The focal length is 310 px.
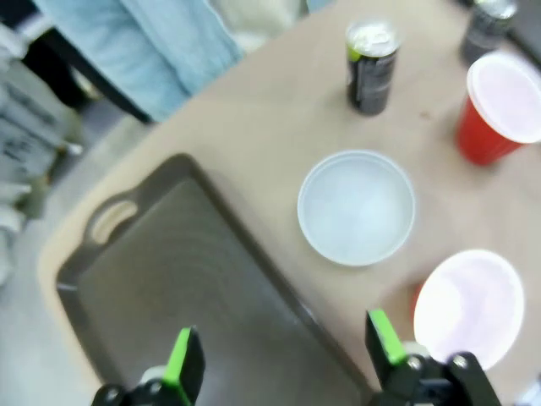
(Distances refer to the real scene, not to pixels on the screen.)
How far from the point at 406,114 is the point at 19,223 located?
6.496 feet

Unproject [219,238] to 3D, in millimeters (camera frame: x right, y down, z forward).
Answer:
(-46, 30, 316)

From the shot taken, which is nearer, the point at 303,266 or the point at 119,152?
the point at 303,266

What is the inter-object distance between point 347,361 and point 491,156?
10.51 inches

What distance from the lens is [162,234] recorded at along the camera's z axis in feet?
1.080

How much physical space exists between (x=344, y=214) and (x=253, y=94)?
183mm

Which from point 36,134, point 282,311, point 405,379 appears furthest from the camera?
point 36,134

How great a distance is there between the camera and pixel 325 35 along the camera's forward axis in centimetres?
37.5

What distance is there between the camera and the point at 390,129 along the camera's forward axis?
338mm

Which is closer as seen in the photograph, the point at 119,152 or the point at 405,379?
the point at 405,379

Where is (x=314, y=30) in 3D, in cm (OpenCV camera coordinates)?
(7.1, -25.4, 37.9)

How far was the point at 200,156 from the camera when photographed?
35.0 cm

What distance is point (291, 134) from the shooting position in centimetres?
34.7

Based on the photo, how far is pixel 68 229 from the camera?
35.7 cm

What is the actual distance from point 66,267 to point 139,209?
0.438 feet

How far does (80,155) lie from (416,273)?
170.2 cm

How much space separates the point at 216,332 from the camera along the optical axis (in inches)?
11.84

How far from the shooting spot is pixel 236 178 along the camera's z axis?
0.341 metres

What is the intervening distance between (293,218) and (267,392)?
0.188m

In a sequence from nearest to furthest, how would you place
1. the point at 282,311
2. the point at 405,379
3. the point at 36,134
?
1. the point at 405,379
2. the point at 282,311
3. the point at 36,134

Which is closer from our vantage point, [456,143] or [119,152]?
[456,143]

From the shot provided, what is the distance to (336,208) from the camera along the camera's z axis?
320 millimetres

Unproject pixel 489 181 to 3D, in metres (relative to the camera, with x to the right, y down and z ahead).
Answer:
(0.283, -0.035, 0.312)
